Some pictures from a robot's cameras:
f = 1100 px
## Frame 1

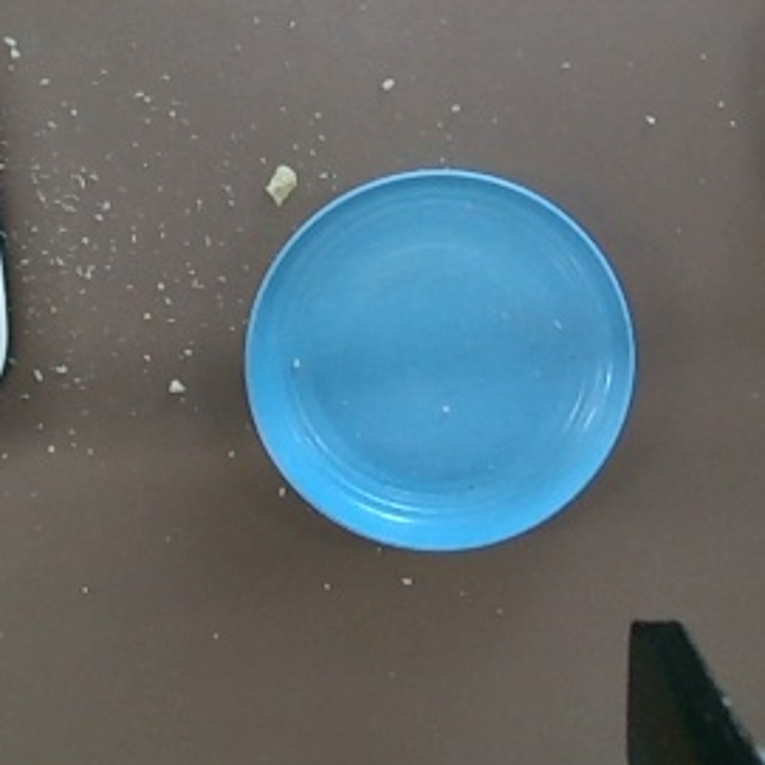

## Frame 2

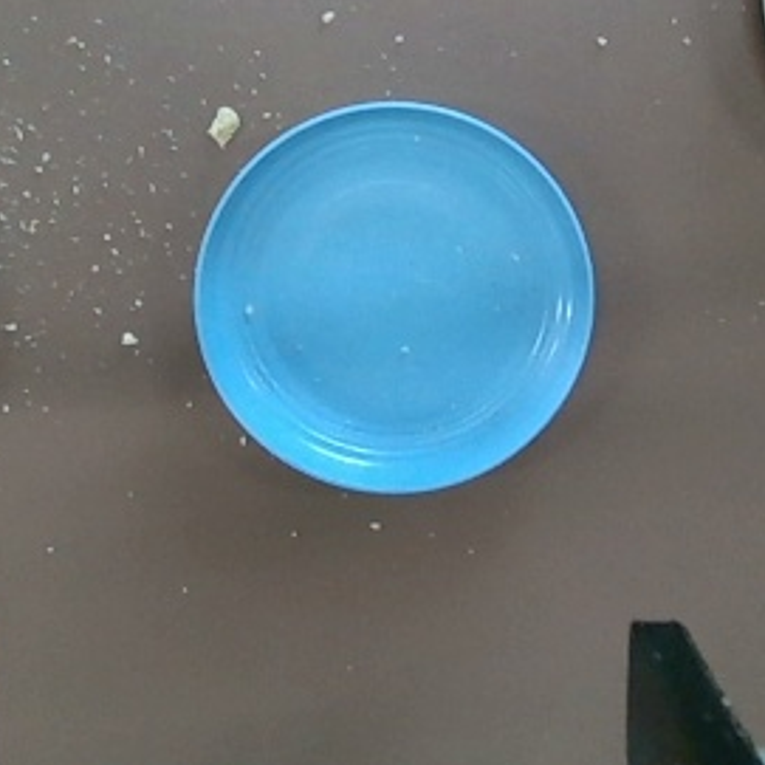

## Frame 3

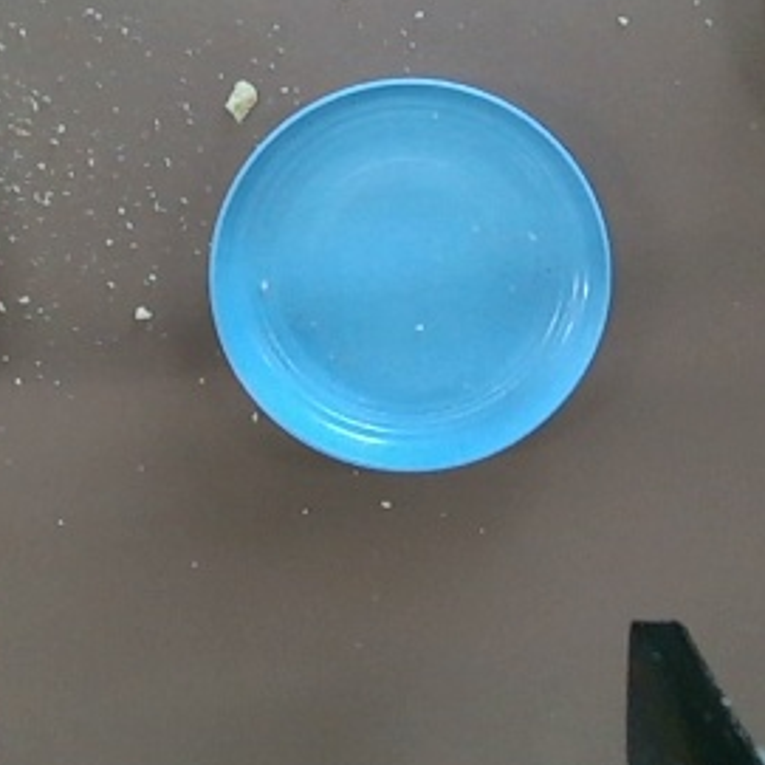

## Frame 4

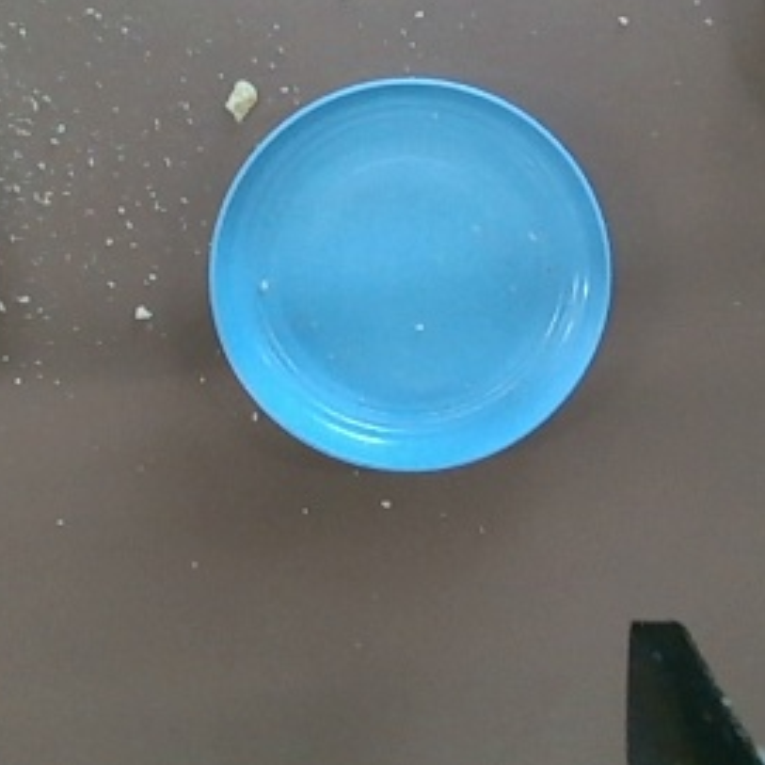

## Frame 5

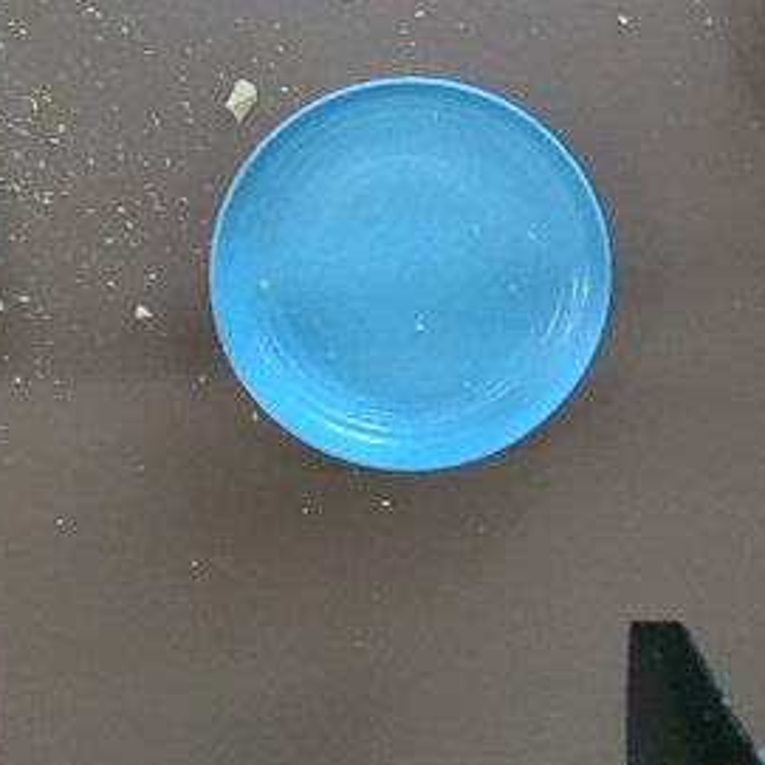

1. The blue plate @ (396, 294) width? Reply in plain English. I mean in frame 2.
The blue plate @ (396, 294) is roughly 19.9 centimeters across.
